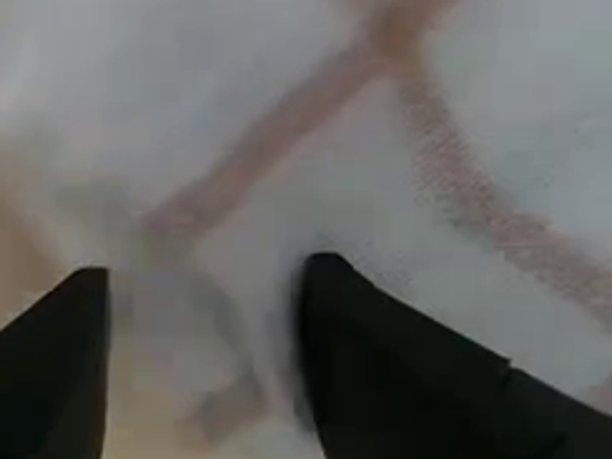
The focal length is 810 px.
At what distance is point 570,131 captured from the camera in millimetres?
114

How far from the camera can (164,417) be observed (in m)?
0.117

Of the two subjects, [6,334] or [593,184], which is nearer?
[6,334]

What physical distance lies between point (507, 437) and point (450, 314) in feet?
0.159

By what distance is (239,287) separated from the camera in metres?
0.114

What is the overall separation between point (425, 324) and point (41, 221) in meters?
0.054

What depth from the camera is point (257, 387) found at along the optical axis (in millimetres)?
117

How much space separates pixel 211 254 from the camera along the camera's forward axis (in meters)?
0.113

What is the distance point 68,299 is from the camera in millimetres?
89

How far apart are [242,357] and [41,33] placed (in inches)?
2.09

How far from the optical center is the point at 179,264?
113 millimetres

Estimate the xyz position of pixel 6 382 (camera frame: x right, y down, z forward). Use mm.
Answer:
(-26, 13, 68)

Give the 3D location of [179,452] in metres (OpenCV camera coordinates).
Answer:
(-0.018, 0.032, 0.118)

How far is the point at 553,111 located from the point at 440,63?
1.6 centimetres

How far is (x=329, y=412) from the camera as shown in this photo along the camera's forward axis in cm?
9.8

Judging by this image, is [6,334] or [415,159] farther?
[415,159]

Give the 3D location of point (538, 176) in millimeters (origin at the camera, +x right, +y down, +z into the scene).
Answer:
(30, -7, 114)

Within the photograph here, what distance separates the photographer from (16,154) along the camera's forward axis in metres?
0.109

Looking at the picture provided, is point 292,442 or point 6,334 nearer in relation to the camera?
point 6,334

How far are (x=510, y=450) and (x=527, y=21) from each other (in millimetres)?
64
